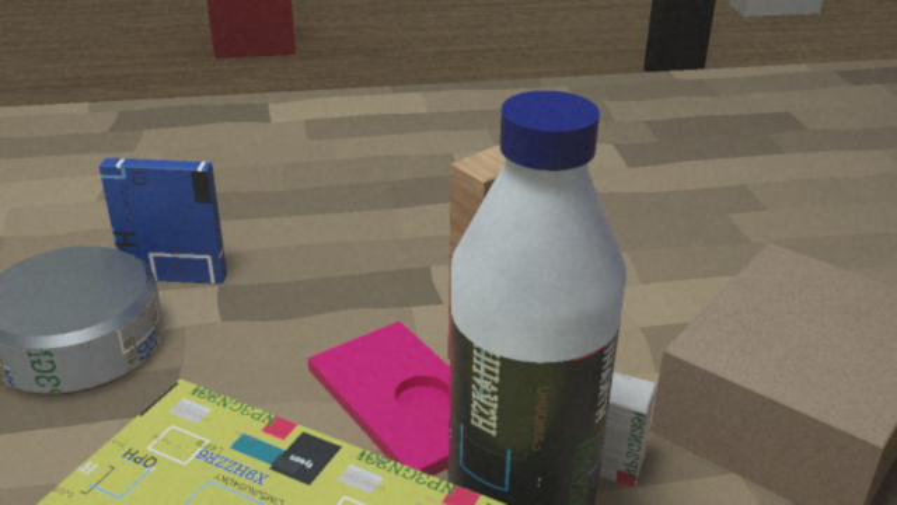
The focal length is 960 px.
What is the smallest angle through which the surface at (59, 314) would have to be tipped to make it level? 0 deg
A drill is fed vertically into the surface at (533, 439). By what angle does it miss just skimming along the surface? 0 deg
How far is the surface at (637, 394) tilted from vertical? 90 deg
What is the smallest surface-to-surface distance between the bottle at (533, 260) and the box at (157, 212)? 20 cm
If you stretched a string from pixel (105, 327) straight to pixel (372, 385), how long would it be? 13 cm
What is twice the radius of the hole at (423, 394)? 3 cm
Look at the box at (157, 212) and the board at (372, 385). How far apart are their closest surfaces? 9 cm
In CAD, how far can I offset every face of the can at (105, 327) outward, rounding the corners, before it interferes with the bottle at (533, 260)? 18 cm
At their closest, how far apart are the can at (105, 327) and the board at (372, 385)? 8 cm
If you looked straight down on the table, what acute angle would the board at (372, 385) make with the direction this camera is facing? 36 deg
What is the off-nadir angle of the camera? 57 deg
